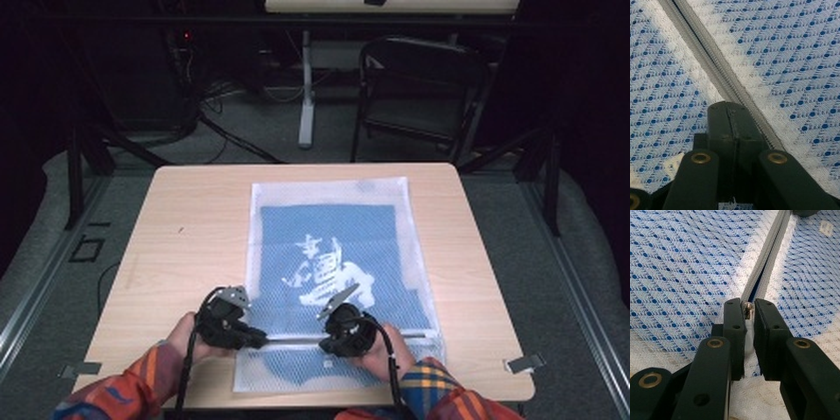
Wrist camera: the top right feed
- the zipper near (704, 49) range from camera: 12.6cm
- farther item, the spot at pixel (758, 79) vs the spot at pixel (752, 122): The spot at pixel (758, 79)
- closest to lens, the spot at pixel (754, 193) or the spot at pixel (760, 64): The spot at pixel (754, 193)
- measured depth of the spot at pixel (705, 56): 12.4cm
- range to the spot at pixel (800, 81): 12.1cm
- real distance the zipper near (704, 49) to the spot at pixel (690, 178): 8.2cm
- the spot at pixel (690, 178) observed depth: 6.1cm
